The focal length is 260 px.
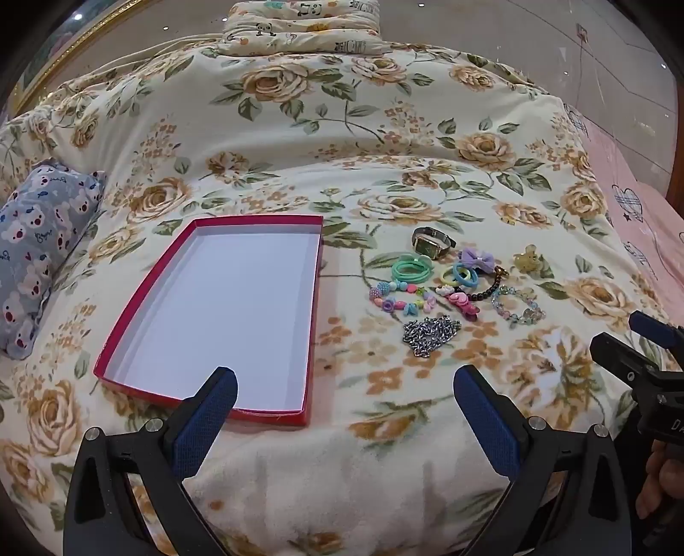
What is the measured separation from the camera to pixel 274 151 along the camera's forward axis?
1.786ft

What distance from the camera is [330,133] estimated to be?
549 mm

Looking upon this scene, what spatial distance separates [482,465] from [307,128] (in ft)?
2.22

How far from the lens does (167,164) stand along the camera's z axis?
0.48 metres

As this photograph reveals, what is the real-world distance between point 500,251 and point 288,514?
40.6cm

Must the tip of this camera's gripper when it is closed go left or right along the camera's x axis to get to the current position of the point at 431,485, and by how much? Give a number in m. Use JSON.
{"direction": "right", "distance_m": 0.056}

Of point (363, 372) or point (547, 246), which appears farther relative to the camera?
point (547, 246)

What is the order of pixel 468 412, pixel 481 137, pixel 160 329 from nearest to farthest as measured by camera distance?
pixel 468 412 < pixel 160 329 < pixel 481 137

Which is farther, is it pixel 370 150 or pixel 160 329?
pixel 370 150

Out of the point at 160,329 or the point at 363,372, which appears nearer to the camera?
the point at 363,372

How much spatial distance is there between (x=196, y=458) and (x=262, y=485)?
0.330ft

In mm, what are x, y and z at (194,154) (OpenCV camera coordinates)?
(-363, -331, 490)

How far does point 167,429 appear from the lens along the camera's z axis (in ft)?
0.20

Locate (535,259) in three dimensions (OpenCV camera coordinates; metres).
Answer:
(0.271, -0.048, 0.303)

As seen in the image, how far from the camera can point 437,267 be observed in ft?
1.07

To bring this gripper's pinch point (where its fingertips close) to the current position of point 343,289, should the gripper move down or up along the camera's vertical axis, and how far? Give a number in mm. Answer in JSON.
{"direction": "up", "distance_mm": 39}

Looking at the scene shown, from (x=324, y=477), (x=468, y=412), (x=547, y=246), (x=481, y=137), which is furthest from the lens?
(x=481, y=137)

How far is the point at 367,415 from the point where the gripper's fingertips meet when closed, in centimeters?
7.6

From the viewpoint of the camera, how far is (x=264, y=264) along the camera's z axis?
1.074 feet

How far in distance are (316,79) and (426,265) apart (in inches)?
21.71

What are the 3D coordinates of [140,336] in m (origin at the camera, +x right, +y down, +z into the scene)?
(-0.234, 0.049, 0.228)

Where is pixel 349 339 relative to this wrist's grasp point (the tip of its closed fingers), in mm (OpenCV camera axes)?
(3, 8, 109)

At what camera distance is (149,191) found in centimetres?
47.7

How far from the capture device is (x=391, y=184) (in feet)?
1.71

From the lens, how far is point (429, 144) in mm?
585

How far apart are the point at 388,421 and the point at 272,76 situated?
71.1cm

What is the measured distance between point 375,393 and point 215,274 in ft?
0.80
